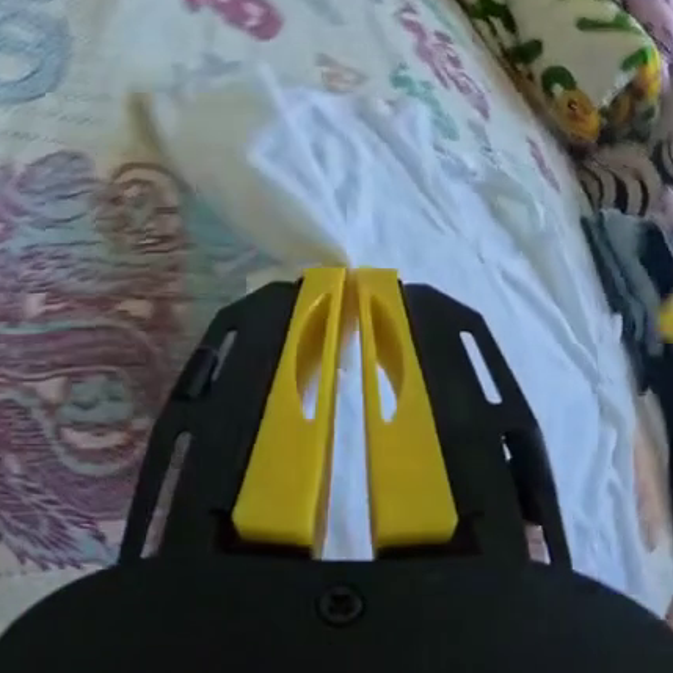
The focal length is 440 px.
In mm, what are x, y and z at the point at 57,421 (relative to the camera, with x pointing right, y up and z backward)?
(-97, -33, -137)

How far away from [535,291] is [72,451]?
407 millimetres

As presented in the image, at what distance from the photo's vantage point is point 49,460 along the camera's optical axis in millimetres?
132

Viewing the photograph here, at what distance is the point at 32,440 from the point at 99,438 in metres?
0.02

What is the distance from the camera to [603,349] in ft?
1.64

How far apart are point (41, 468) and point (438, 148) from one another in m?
0.40

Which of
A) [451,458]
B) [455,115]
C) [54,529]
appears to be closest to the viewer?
[451,458]

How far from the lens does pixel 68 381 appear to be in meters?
0.14

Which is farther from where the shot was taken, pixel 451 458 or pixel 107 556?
pixel 107 556

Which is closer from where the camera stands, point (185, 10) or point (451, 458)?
point (451, 458)

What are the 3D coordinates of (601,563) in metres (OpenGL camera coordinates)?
(0.248, -0.230, -0.355)

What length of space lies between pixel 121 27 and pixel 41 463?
22.0 centimetres

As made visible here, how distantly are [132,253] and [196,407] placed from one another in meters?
0.12

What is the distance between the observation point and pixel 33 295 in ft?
0.46

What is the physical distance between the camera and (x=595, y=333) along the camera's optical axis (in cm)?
49.1

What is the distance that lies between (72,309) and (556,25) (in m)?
1.09

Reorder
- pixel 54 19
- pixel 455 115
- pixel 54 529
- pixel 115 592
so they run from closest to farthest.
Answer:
pixel 115 592 → pixel 54 529 → pixel 54 19 → pixel 455 115

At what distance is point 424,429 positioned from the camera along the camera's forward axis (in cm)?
7.9

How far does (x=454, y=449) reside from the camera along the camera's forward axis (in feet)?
0.25

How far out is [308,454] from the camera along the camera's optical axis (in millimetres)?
76

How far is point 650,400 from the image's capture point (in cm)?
61.8

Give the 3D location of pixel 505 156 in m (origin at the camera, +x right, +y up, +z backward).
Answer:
(0.239, 0.247, -0.552)

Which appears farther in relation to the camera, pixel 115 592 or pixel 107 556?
pixel 107 556
